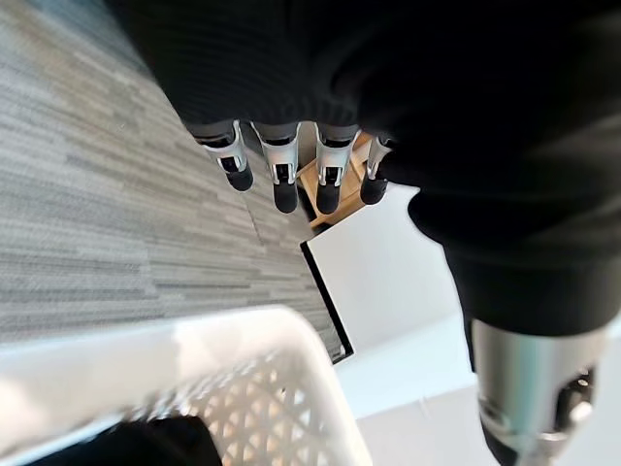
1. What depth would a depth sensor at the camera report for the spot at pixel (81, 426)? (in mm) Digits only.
96
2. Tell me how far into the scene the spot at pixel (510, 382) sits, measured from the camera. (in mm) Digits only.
74
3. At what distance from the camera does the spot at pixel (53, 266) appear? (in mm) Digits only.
603
